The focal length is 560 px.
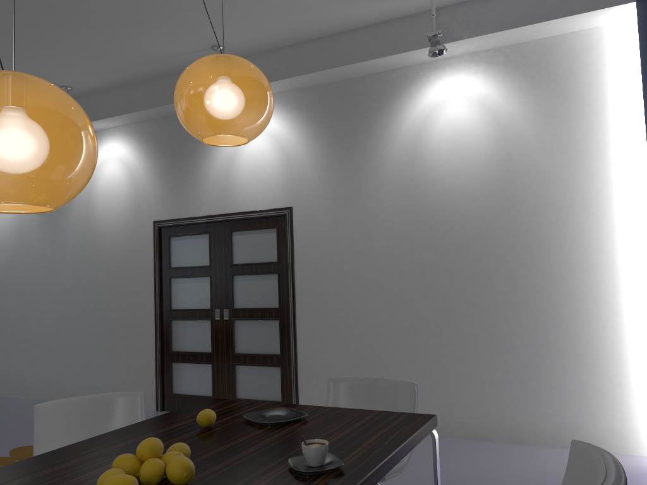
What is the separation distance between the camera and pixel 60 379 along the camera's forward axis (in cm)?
672

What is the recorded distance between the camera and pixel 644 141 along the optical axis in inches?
162

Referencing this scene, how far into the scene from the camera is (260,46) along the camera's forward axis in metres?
5.13

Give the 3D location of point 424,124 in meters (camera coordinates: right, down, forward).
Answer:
(0.88, -1.02, 4.85)

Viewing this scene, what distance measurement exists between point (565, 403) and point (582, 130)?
2088mm

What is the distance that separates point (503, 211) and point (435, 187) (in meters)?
0.60

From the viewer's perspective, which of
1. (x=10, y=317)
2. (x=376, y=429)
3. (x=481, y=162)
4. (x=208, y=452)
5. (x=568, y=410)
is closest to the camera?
(x=208, y=452)

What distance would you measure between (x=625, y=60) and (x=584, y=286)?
1717 mm

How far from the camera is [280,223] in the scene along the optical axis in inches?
216

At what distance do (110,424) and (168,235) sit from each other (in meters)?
3.48

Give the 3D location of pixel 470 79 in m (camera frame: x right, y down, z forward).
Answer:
(1.23, -1.37, 4.70)

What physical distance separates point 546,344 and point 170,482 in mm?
3498

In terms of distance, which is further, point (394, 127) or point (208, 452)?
point (394, 127)

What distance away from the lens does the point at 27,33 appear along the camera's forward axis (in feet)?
15.5

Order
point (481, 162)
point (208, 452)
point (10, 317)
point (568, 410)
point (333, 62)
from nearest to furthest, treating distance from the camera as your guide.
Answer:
point (208, 452), point (568, 410), point (481, 162), point (333, 62), point (10, 317)

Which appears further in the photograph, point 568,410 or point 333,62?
point 333,62

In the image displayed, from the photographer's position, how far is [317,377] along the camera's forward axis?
520 centimetres

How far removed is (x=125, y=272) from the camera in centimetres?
633

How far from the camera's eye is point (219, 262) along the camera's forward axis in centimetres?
578

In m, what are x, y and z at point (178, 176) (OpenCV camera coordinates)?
(-1.57, -0.71, 6.05)

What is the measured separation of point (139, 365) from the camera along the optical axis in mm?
6179

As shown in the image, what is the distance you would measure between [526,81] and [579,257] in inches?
57.6
